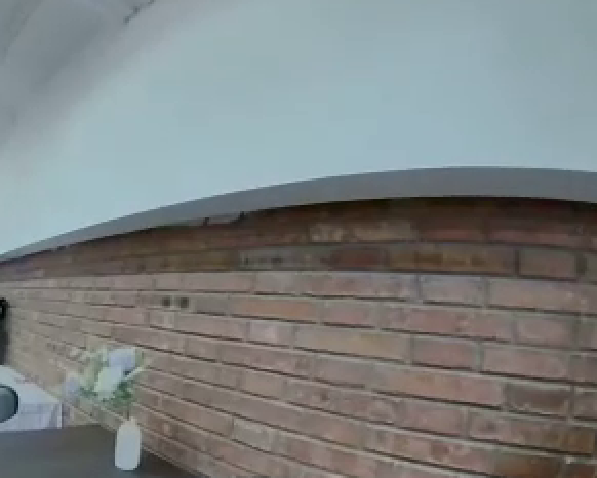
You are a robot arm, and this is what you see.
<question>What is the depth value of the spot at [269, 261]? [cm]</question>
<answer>Roughly 71.4 centimetres.</answer>
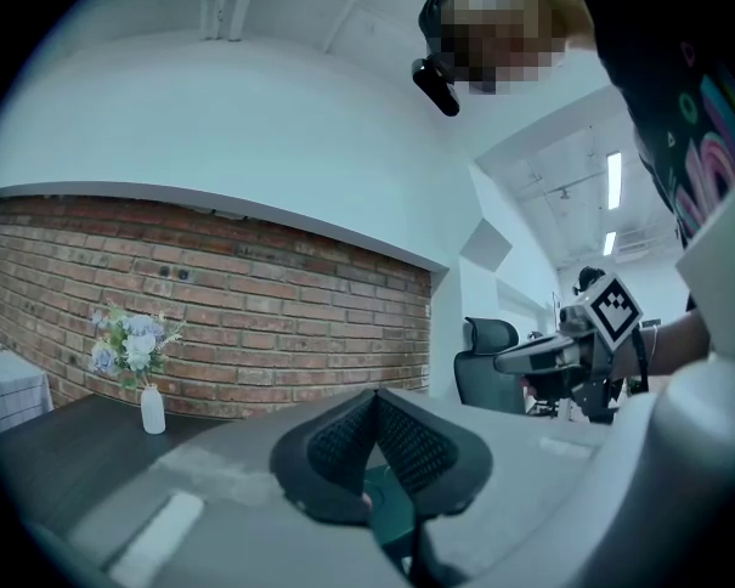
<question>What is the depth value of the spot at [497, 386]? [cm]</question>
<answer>Roughly 62.6 centimetres.</answer>
